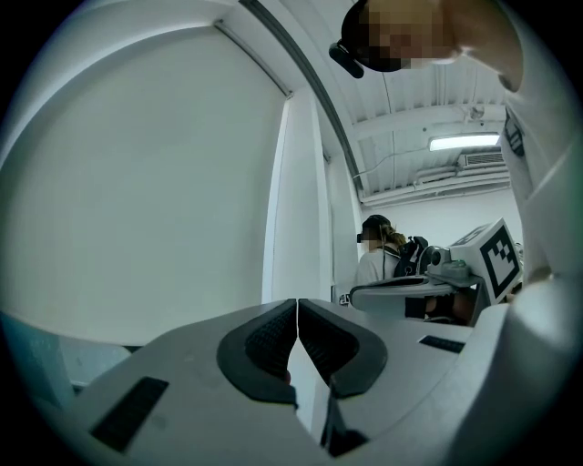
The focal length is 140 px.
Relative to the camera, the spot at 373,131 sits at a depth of 1.19m.
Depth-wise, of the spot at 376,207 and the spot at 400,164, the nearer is the spot at 400,164.
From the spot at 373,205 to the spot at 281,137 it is 2.33m.
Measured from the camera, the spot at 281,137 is 0.65m away.
